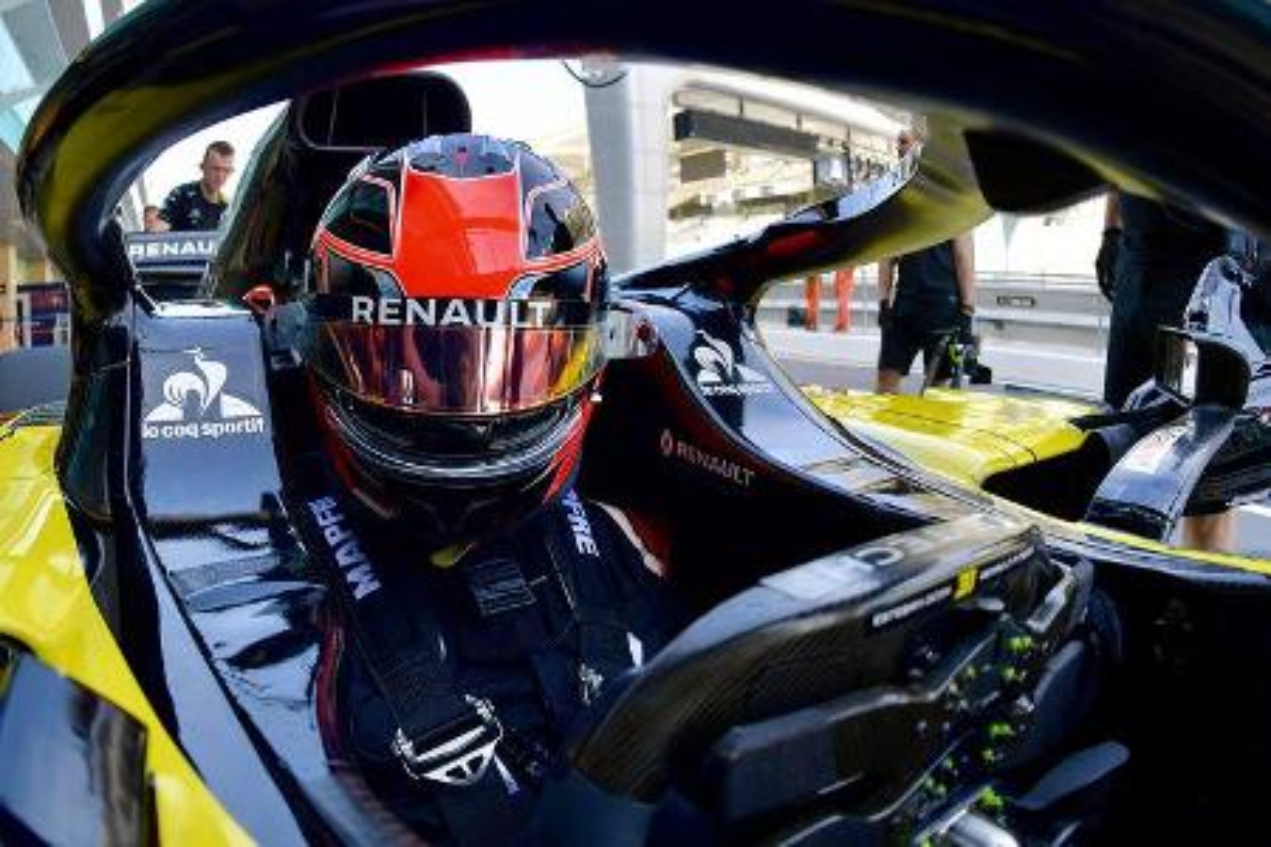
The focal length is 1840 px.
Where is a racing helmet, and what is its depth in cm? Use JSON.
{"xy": [456, 331], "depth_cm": 145.6}
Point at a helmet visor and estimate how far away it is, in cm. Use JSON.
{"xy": [453, 351], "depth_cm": 145.5}
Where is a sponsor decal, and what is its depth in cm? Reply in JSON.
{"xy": [456, 311], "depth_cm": 145.9}
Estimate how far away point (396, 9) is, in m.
0.853
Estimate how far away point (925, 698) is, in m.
1.179
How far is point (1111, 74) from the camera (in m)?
0.840
